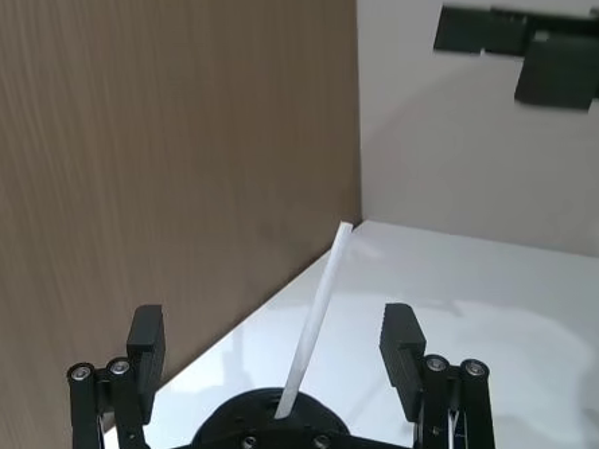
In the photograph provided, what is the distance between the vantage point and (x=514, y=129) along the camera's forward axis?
2.174ft

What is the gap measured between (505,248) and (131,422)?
2.133 feet

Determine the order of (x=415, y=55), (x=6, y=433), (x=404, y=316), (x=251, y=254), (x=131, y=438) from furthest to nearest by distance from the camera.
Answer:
(x=415, y=55) → (x=251, y=254) → (x=6, y=433) → (x=404, y=316) → (x=131, y=438)

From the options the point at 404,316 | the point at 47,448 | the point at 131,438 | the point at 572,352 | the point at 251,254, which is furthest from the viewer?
the point at 251,254

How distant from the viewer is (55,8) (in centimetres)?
33.4

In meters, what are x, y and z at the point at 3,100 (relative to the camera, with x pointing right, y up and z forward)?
(-0.185, 0.078, 0.314)

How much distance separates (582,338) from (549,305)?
0.060 m

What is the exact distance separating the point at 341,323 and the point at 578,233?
334mm

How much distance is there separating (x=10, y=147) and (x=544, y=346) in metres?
0.483

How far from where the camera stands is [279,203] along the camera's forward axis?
0.615m

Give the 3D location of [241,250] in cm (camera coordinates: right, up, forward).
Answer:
(-6.2, -2.8, 56.6)

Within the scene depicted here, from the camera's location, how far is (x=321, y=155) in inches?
26.83

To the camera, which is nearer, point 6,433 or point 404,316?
point 404,316

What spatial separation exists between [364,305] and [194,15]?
0.346 metres

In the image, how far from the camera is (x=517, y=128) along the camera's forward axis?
661mm

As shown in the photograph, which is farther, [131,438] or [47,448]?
[47,448]

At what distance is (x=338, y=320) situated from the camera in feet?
1.866

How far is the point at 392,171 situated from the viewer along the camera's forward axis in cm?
76.6

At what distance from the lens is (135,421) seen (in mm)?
143

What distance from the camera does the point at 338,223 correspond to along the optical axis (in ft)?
2.486

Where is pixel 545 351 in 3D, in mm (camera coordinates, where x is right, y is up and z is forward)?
(225, -117, 505)

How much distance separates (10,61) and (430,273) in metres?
0.508

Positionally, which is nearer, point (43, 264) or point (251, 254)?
point (43, 264)
